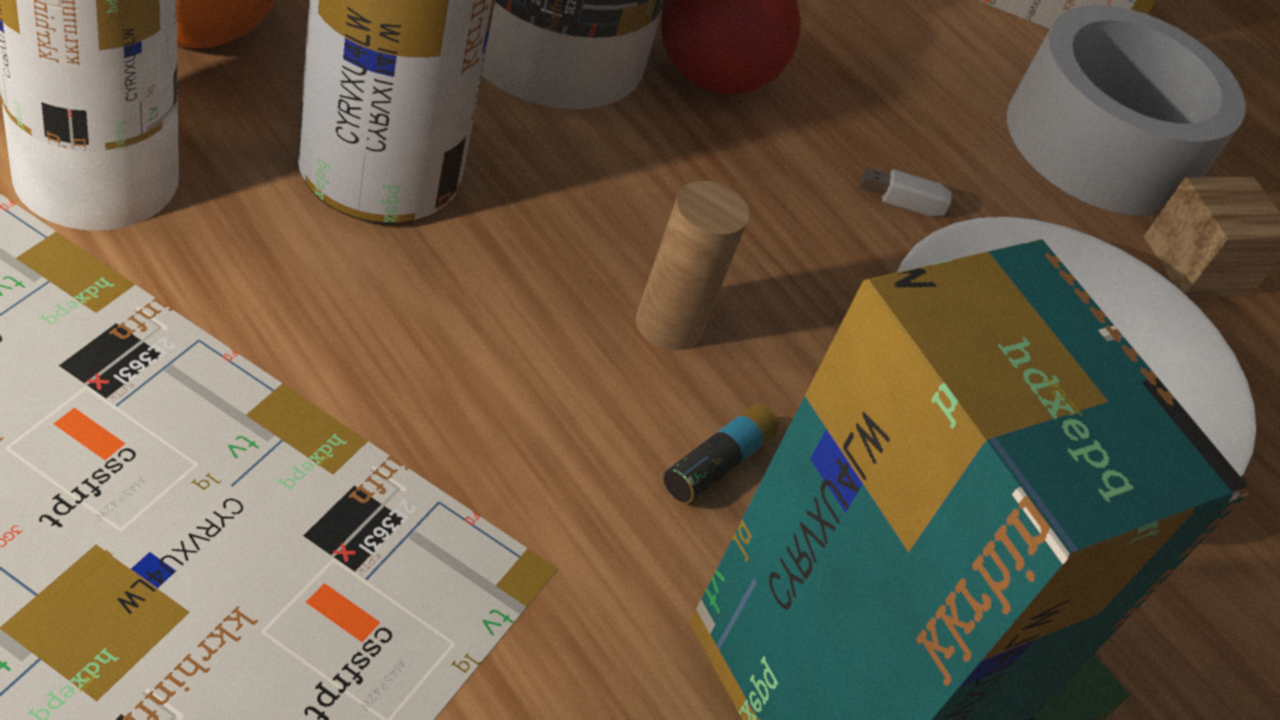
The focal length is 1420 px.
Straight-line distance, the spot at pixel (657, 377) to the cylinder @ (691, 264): 0.050m.
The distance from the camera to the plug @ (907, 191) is 0.639m.
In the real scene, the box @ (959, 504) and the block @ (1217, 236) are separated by 0.352m, point to point.
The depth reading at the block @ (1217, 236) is 0.630m.
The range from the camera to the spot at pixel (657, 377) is 0.548m.
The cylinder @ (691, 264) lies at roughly 0.523m from the camera.
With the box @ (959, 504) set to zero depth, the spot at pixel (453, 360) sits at 0.190m.
